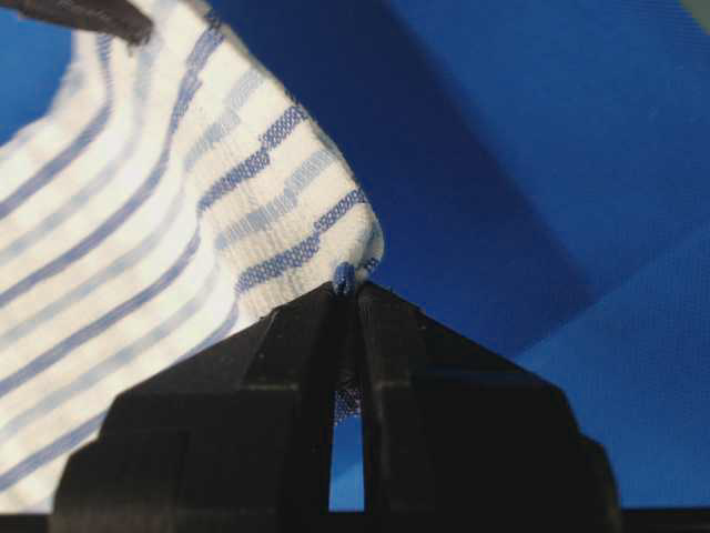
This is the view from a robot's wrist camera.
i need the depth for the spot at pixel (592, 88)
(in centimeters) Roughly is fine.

Around 23 centimeters.

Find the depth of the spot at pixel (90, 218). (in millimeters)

Around 240 millimeters.

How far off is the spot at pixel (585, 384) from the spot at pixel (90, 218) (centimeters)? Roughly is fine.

Roughly 17 centimeters.

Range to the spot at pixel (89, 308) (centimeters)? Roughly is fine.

Depth: 24 centimeters.

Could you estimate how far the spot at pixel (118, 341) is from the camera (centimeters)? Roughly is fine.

23 centimeters, roughly.

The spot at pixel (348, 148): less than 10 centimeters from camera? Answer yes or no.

No

